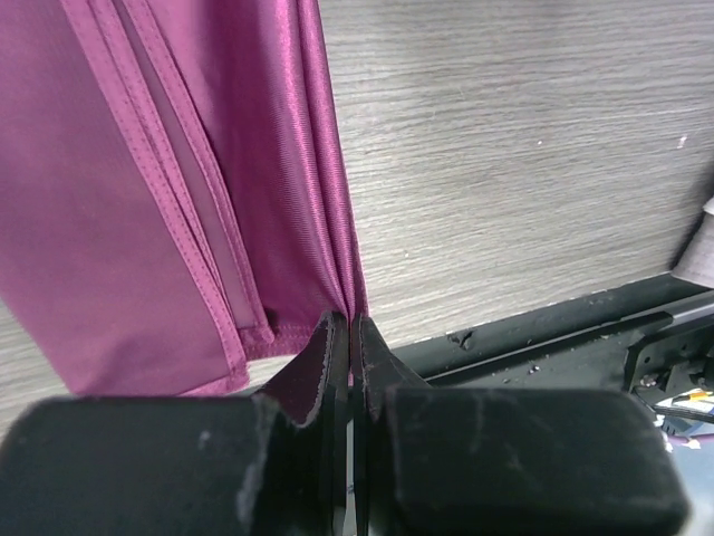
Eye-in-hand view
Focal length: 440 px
- line length the spot at pixel (161, 321) to the spot at pixel (624, 448) (centimetres): 19
- Euclidean distance the spot at pixel (41, 175) to the spot at pixel (671, 159) (centimetres): 33
- depth reading for the spot at pixel (624, 448) (centimetres): 3
- distance from the spot at pixel (233, 84) to the spot at pixel (71, 363) (centimetres): 14
- estimated depth of the spot at pixel (41, 175) (centimetres): 16
- estimated depth of the spot at pixel (671, 159) (centimetres): 27
- depth order the spot at pixel (233, 84) vs the spot at pixel (161, 321) - farther: spot at pixel (161, 321)
- which nearer the spot at pixel (279, 153) vs the spot at pixel (71, 363): spot at pixel (279, 153)
